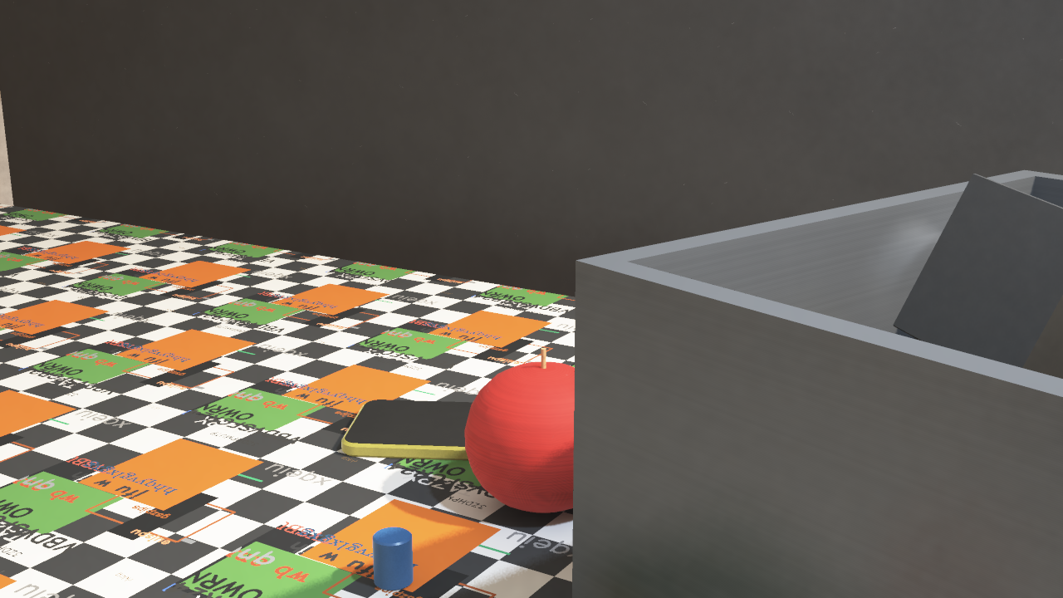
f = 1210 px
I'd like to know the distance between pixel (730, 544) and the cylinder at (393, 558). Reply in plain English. Best guess: 7.7 inches.
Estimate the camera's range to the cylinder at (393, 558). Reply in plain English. The camera is 21.2 inches from the cylinder at (393, 558).
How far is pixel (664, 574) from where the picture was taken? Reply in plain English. 16.5 inches, roughly.
